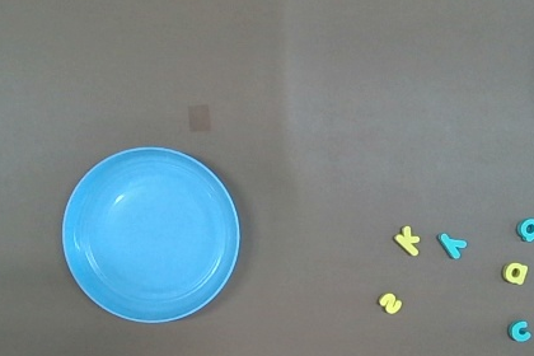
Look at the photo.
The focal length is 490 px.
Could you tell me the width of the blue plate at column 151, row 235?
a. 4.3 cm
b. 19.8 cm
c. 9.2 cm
b.
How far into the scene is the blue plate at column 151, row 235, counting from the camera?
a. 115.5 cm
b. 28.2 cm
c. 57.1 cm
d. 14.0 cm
c.
